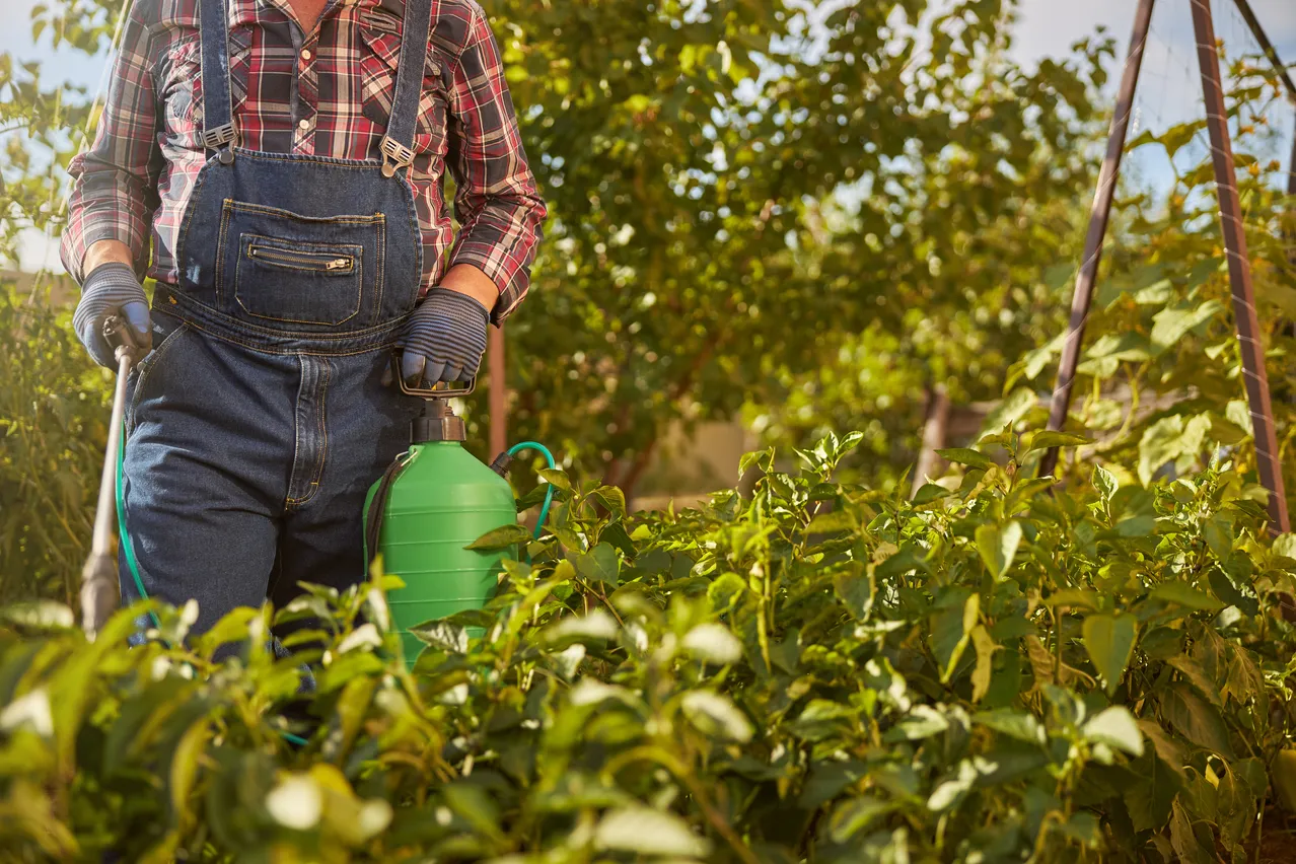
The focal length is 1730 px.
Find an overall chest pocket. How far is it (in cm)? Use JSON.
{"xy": [302, 266], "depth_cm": 247.2}
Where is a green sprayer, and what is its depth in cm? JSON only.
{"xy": [439, 517], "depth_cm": 244.4}
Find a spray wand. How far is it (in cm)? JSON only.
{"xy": [106, 504], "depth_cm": 218.8}
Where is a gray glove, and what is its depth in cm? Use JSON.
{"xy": [108, 302], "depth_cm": 242.7}
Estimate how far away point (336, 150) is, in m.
2.521
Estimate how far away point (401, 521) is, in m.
2.458
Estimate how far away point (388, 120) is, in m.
2.549
